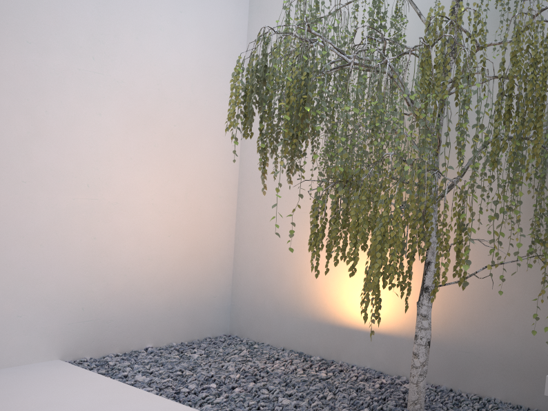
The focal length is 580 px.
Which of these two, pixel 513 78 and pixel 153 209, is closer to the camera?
pixel 513 78

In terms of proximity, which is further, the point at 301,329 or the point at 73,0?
the point at 301,329

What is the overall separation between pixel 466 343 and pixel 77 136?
3.05 meters

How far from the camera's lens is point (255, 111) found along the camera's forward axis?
5.32 meters

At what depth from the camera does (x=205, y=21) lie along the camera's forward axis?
5146 millimetres

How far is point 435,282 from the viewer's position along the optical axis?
7.84ft

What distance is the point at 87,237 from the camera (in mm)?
4527

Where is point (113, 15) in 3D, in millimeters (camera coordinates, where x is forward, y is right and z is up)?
(4615, -1107, 1320)

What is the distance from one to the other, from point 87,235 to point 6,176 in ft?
2.09

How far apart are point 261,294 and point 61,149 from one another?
188cm

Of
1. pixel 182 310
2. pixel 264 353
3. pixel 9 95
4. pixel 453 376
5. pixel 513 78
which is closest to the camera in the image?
pixel 513 78

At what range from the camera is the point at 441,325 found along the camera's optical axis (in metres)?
3.86

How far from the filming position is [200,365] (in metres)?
4.40

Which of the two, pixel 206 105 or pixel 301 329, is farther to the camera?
pixel 206 105

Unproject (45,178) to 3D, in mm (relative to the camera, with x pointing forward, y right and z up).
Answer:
(4330, -1466, 160)

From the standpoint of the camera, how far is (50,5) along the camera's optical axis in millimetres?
4325

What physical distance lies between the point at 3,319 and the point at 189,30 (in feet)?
8.24

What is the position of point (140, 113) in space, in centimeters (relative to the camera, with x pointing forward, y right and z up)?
(478, -97, 67)

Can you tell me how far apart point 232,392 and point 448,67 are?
7.88 ft

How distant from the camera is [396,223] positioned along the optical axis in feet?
7.85

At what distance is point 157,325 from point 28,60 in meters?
2.08

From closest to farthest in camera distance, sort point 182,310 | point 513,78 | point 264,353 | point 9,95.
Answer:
point 513,78, point 9,95, point 264,353, point 182,310

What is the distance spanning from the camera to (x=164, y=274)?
4962mm
